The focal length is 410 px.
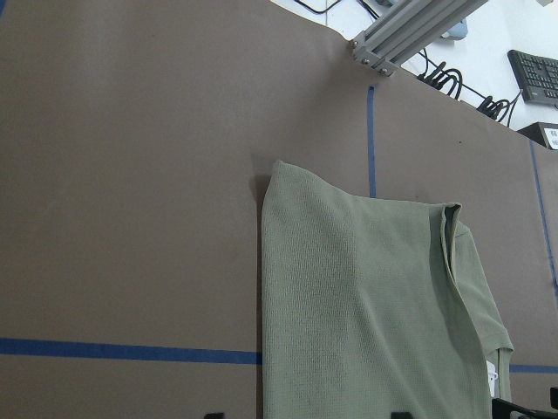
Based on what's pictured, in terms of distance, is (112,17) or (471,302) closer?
(112,17)

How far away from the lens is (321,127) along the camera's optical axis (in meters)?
0.47

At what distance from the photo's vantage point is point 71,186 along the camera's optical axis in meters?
0.31

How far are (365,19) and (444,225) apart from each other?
451mm

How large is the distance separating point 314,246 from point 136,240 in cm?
17.7

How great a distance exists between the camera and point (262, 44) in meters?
0.46

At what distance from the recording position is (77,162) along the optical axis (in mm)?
319

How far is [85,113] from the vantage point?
1.091ft

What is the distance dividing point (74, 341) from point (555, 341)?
0.66 m

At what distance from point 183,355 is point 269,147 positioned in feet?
0.72

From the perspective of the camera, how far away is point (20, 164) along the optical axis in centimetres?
29.7

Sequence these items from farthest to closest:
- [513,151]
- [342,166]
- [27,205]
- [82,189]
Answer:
[513,151] > [342,166] > [82,189] > [27,205]

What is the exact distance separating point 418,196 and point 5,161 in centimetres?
44.9

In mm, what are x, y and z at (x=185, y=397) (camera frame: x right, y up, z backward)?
(-73, -143, -312)

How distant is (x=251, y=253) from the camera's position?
1.239ft

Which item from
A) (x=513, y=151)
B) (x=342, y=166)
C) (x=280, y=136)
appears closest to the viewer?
(x=280, y=136)

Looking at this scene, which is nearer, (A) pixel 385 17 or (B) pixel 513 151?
(A) pixel 385 17

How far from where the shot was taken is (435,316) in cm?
48.2

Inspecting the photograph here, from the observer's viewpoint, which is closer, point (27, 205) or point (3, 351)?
point (3, 351)

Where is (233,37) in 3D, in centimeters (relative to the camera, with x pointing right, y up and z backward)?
(-5.0, 18.9, -43.8)

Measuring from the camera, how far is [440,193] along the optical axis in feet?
1.84

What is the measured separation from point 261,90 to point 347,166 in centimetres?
13.2

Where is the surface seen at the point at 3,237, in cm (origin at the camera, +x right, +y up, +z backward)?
(-19.0, -1.8, -27.9)
